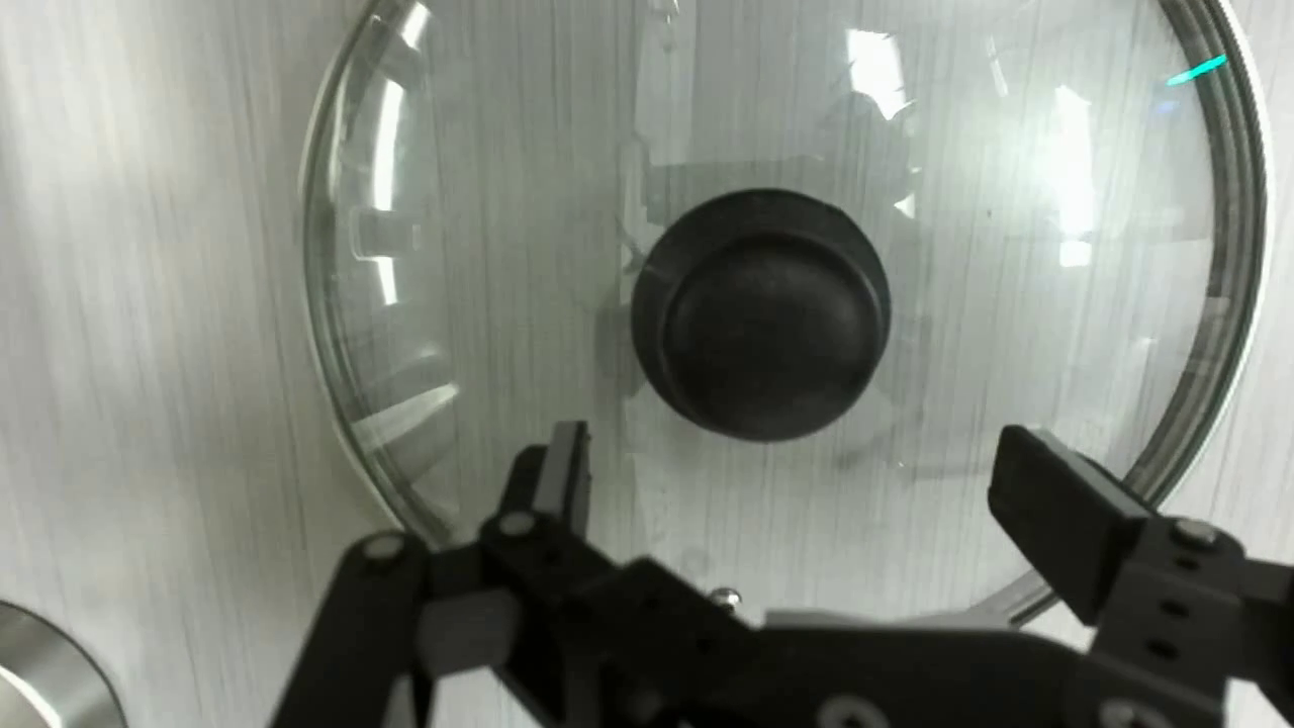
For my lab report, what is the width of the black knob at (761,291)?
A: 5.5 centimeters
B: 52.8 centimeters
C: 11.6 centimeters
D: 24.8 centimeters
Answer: A
